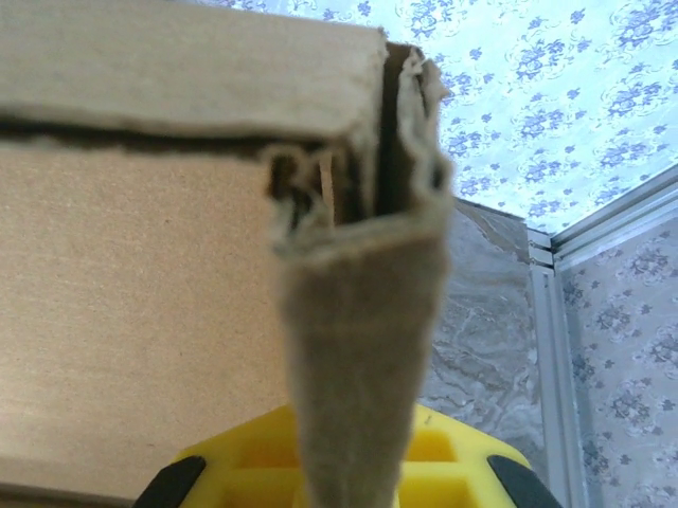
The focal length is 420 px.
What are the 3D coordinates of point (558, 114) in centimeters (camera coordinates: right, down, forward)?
(24.1, -15.4, 45.2)

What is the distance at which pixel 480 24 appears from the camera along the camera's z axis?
374 millimetres

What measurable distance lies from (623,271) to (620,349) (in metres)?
0.107

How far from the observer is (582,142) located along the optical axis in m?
0.481

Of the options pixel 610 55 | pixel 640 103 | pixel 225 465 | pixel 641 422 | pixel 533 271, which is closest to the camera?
pixel 225 465

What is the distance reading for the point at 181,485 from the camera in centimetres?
5.7

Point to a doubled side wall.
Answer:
[360, 349]

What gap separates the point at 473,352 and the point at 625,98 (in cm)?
32.2

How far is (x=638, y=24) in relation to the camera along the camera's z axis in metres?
0.357

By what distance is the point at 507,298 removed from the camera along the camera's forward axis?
55.5cm

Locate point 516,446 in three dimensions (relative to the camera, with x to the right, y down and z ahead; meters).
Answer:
(0.203, 0.221, 0.472)

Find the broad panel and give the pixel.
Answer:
(138, 318)

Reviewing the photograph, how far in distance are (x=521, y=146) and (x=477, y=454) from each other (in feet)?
1.662

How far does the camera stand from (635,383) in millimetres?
508

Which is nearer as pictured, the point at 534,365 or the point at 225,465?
the point at 225,465

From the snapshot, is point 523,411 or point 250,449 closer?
point 250,449

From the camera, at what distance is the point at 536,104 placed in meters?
0.443

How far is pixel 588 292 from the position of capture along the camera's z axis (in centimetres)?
61.1

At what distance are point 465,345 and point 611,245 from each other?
280mm
